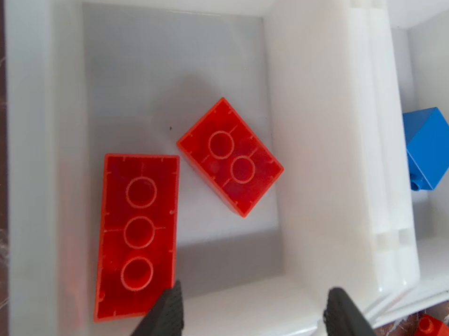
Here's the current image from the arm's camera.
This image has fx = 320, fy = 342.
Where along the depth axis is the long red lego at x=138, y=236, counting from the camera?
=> Somewhere near 14.0cm.
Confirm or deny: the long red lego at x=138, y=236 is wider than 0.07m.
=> No
